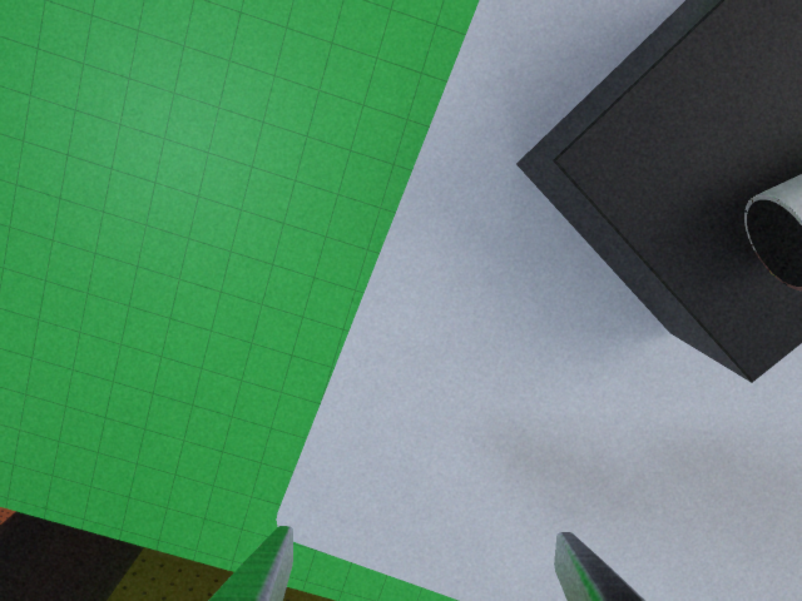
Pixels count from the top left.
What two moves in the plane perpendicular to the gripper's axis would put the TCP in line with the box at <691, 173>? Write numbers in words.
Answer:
nine centimetres right, ten centimetres up
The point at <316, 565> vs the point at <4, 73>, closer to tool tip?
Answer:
the point at <316, 565>
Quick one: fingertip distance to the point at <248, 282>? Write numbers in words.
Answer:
sixteen centimetres
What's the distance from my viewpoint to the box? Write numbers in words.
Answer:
eighteen centimetres
